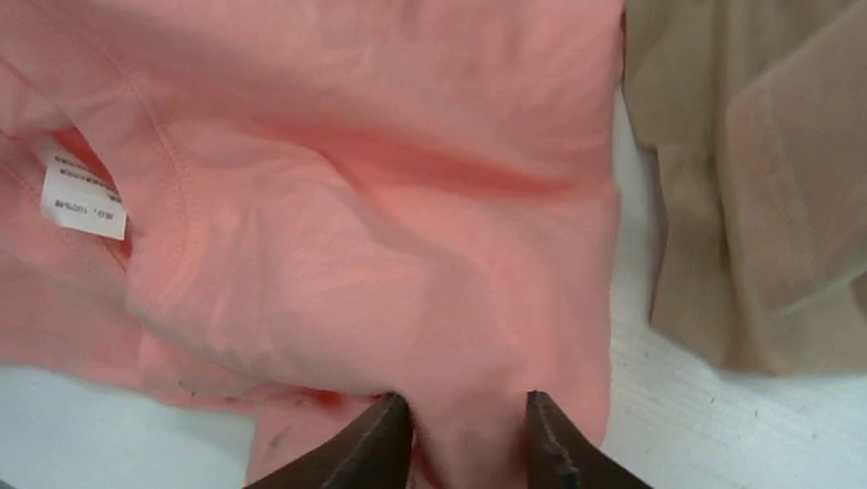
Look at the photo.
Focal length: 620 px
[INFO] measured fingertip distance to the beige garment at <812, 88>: 4in
